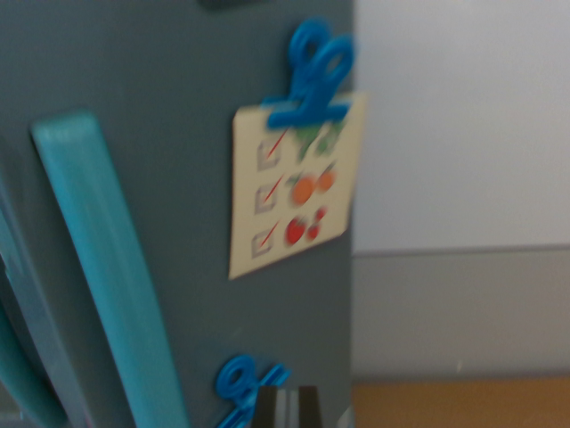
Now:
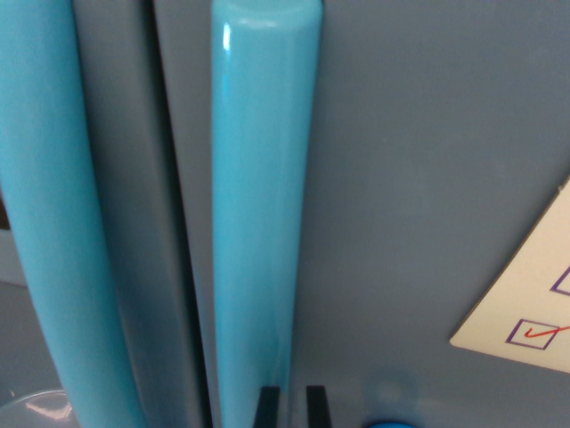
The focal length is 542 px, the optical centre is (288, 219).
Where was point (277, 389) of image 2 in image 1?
on the gripper
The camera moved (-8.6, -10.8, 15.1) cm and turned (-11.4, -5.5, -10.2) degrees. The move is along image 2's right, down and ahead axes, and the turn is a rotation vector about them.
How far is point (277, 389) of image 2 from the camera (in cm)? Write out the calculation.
In image 1: it moves with the camera, so can't triangulate
Depth ≈ 14.4 cm
